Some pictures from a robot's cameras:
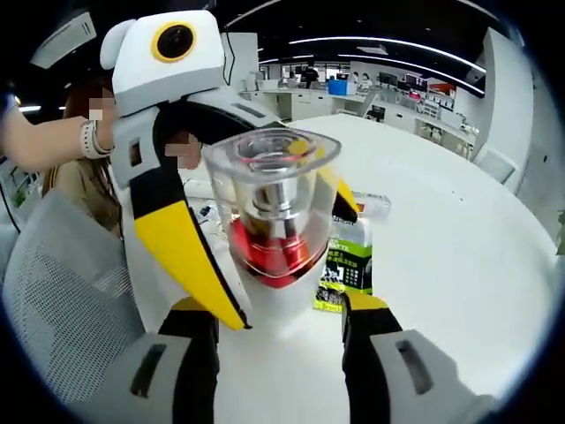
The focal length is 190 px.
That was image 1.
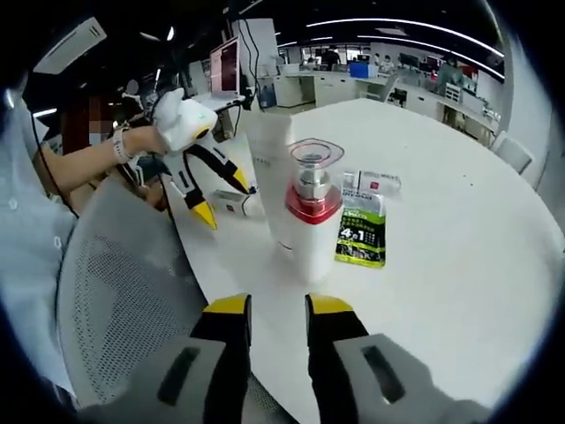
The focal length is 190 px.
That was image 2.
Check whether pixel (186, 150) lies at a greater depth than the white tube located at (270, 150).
Yes

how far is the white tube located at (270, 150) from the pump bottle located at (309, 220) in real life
6.5 cm

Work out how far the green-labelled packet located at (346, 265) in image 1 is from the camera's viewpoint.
19.9 cm

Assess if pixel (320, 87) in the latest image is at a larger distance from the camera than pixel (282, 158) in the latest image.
Yes

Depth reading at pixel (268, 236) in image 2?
27.8 cm

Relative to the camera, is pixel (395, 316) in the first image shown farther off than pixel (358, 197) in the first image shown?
No

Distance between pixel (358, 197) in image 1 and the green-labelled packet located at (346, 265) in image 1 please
11.0 cm

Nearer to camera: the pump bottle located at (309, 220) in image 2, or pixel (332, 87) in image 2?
The pump bottle located at (309, 220) in image 2

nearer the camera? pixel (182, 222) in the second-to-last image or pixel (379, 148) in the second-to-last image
Pixel (182, 222) in the second-to-last image

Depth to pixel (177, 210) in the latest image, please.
36.5 cm

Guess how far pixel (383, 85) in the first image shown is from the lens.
339.2 cm

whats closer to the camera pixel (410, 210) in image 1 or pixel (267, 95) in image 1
Pixel (410, 210) in image 1

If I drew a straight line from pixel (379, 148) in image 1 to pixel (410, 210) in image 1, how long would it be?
30.4 cm

